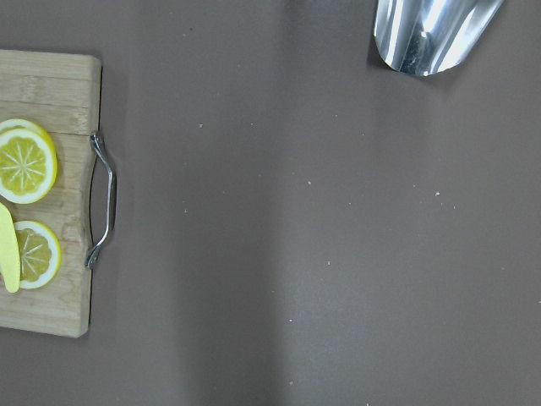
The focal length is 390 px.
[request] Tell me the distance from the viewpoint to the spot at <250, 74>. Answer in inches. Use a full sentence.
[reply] Seen from the camera, the spot at <250, 74> lies at a depth of 12.7 inches.
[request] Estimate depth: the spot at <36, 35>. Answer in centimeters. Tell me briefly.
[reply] The spot at <36, 35> is at a depth of 33.6 centimeters.
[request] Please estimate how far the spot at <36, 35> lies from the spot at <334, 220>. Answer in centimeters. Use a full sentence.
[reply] In the real scene, the spot at <36, 35> and the spot at <334, 220> are separated by 30.1 centimeters, point to point.
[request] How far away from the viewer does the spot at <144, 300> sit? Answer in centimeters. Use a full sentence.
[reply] The spot at <144, 300> has a depth from the camera of 34.6 centimeters.
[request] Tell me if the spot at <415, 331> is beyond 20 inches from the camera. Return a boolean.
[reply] false
